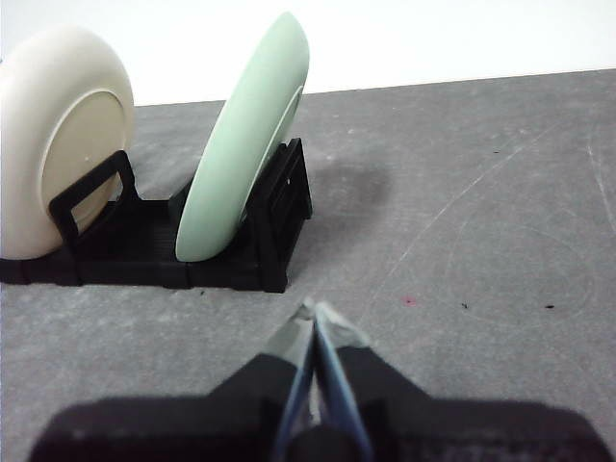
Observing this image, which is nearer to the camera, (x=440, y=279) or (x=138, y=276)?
(x=440, y=279)

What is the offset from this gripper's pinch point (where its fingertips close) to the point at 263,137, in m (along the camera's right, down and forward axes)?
(-0.031, -0.081, 0.124)

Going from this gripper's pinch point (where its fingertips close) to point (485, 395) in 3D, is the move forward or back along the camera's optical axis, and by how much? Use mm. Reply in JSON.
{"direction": "forward", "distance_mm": 104}

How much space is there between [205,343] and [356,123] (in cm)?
40.8

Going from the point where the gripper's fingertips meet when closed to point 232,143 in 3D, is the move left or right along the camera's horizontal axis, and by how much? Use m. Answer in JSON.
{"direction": "left", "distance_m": 0.046}

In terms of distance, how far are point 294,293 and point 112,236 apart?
199mm

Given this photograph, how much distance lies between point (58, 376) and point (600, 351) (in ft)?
1.10

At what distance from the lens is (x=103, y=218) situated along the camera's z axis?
41.0cm

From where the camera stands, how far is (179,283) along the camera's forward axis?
34.6 cm

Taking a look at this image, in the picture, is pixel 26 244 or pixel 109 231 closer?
pixel 26 244

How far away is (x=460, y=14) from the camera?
2.164ft

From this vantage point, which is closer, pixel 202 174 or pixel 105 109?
pixel 202 174

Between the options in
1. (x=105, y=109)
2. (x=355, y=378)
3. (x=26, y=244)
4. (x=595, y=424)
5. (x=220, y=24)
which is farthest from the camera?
(x=220, y=24)

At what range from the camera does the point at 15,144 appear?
0.28 m

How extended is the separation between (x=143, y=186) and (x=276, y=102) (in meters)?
0.33

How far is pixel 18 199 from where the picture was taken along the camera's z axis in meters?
0.30

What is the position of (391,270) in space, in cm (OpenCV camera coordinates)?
(5.8, 3.2, 33.5)

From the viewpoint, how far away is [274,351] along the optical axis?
0.10 meters

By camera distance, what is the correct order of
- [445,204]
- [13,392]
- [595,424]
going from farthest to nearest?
[445,204] → [13,392] → [595,424]

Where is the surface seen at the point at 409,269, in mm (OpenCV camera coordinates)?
(72, 31, 333)

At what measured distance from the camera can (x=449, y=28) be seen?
2.206 feet

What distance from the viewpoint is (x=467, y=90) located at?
66.5 centimetres

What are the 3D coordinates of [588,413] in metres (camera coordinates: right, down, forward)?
(0.139, 0.094, 0.222)

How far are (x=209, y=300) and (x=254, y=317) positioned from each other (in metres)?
0.04

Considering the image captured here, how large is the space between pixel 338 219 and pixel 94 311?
21.6 cm

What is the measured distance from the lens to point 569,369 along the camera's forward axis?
24.5 centimetres

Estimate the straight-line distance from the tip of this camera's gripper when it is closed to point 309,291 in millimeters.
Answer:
195
